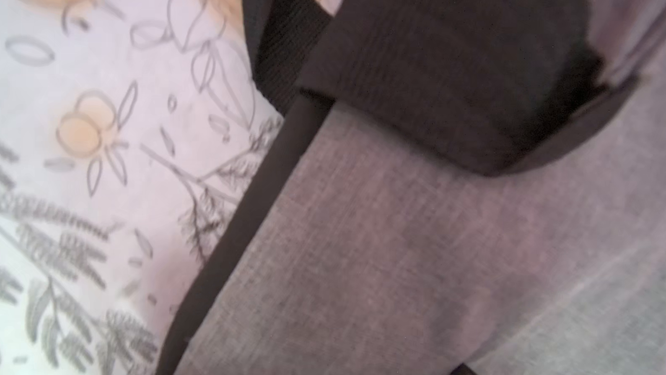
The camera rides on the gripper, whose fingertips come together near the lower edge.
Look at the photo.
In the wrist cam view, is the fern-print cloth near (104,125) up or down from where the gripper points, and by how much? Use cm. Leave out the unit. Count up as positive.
7.3
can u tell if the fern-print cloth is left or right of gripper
left
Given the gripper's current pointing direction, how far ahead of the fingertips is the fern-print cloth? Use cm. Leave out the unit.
2.0
